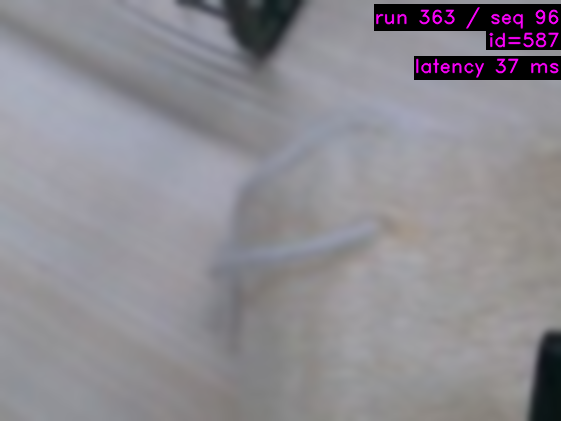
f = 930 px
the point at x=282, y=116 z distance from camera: 20.4 centimetres
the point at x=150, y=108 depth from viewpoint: 20.6 centimetres
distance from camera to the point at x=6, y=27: 21.2 centimetres
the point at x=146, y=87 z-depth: 20.7 centimetres
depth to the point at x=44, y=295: 20.1 centimetres
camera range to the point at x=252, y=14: 18.0 centimetres
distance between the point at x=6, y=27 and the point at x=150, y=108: 4.0 centimetres
